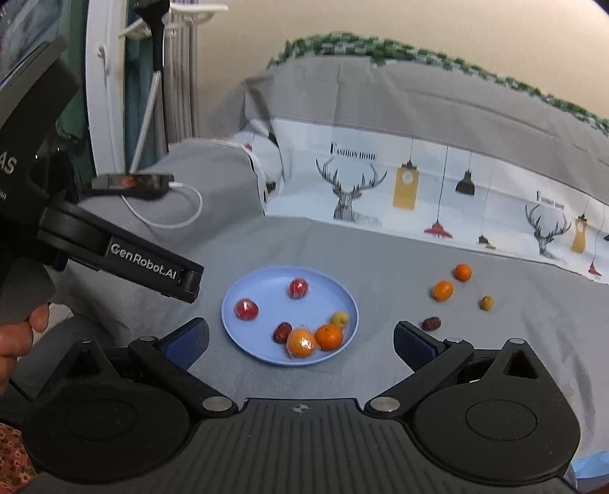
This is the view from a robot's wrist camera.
**Scanning the image column by column from right to left, which do you reach first, the green fruit seen at (x=486, y=302) or the dark date?**
the green fruit

**Dragging the green fruit seen at (x=486, y=302) to the right in the image: away from the centre or toward the centre?**
away from the centre

